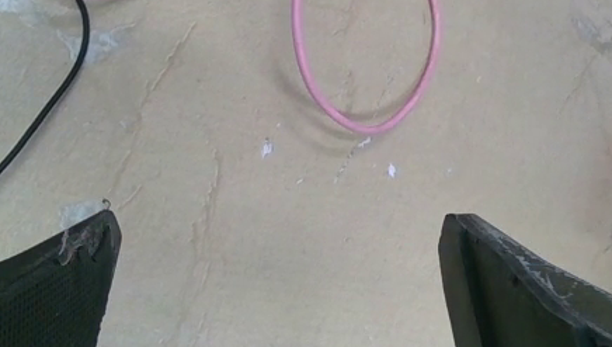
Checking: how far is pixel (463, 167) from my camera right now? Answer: ~13.3 inches
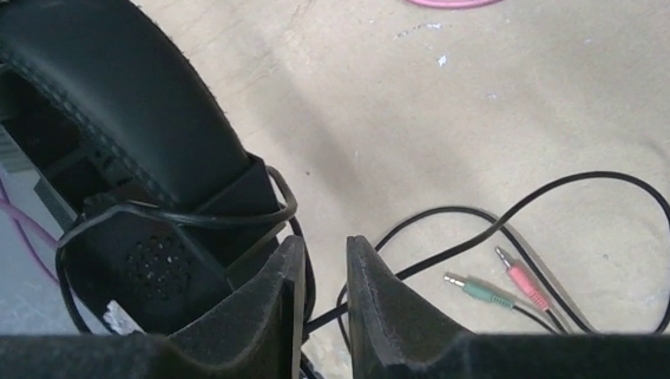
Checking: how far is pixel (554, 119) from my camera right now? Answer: ~11.8 inches
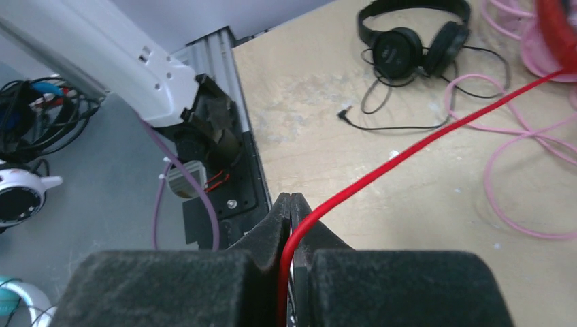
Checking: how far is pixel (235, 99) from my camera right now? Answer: ~20.3 inches
